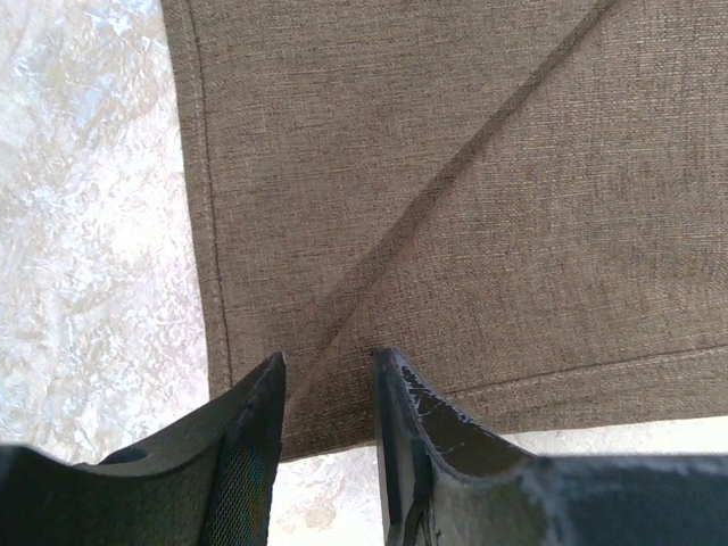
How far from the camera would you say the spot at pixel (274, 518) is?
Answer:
about 7.7 in
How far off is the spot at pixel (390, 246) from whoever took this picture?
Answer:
about 7.0 in
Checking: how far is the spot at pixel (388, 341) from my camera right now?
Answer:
about 6.9 in
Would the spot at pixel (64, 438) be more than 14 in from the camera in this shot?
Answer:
no
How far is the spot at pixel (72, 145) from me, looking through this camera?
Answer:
about 6.8 in
